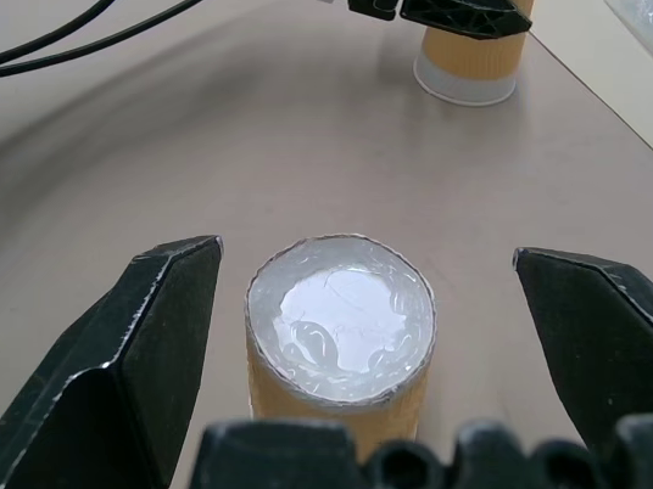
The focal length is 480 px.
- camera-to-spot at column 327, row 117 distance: 0.31 m.
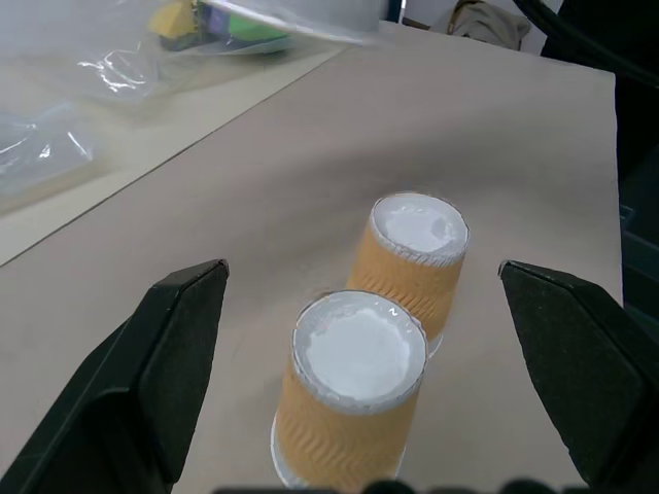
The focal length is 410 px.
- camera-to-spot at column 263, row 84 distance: 0.50 m.
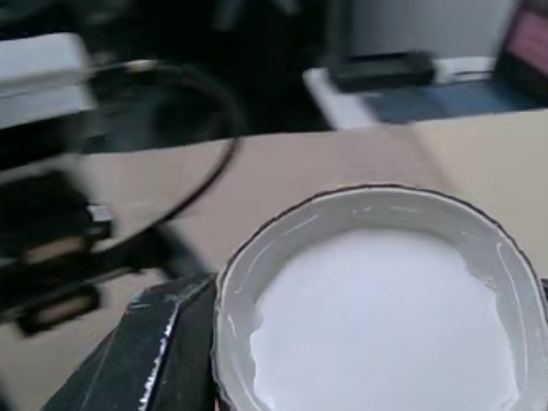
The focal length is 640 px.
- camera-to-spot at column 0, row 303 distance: 0.24 m.
